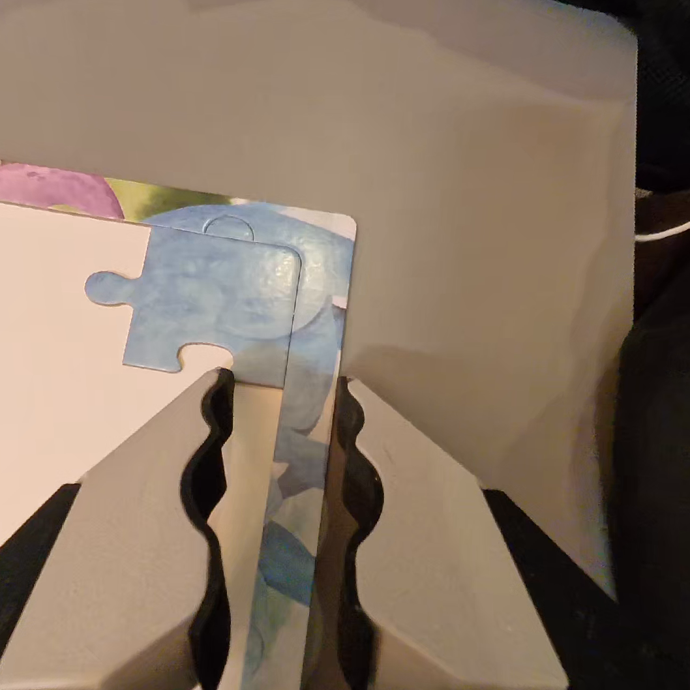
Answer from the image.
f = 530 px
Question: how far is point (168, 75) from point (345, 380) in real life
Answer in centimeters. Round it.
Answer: Best guess: 12 cm.

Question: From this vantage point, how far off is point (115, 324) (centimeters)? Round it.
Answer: It's about 15 cm away.

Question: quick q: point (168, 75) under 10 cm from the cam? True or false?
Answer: false

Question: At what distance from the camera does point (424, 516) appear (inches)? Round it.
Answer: It's roughly 3 in from the lens.

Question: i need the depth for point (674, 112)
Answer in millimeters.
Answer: That's 243 mm.

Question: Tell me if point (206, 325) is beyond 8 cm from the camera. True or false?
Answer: true

